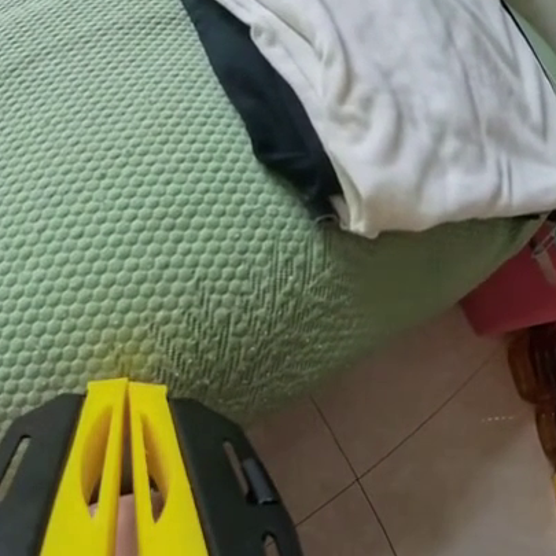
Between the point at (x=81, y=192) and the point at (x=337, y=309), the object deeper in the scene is the point at (x=337, y=309).
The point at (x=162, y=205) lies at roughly 18.1 cm from the camera.
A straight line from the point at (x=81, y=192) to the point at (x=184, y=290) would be 7.0 cm long.
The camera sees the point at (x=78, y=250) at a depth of 16.0 cm.
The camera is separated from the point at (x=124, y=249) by 16.8 cm.
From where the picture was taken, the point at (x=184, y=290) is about 17.4 cm away.
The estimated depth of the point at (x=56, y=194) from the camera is 16.7 cm.
